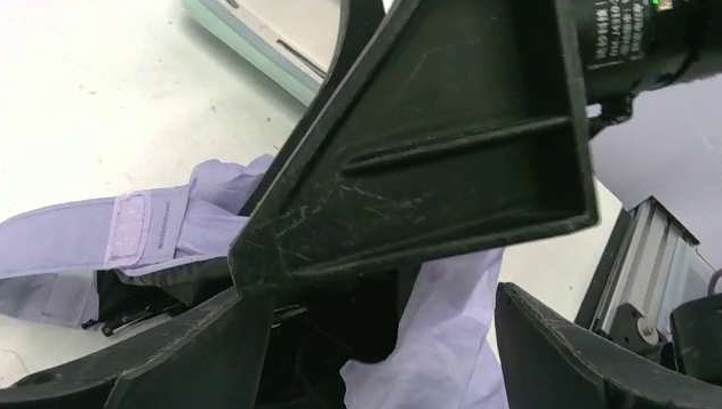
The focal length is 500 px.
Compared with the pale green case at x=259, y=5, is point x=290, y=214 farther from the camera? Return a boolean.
False

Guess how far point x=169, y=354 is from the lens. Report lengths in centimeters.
8.7 cm.

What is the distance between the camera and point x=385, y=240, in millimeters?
110 mm.

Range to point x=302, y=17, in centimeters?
49.8 cm.

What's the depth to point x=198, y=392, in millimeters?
98 mm.

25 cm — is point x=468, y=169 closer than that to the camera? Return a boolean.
True

